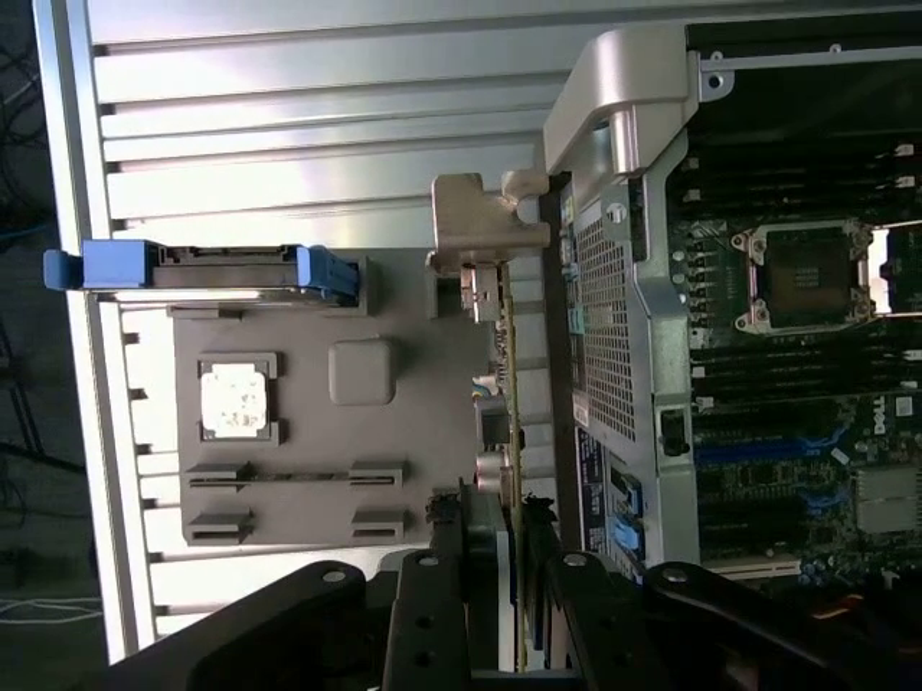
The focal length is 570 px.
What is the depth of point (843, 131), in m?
0.37
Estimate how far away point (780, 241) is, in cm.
38.3
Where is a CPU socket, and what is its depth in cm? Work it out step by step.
Pixel: (808, 267)
Edges: (750, 281), (868, 274)
Size in pixels = √((868 − 750)² + (281 − 274)²) = 118 px
True size ≈ 8.1 cm
Depth = focal length × true size ÷ size in pixels = 570 × 8.1 ÷ 118 = 39.1 cm
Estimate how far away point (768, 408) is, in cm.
38.8
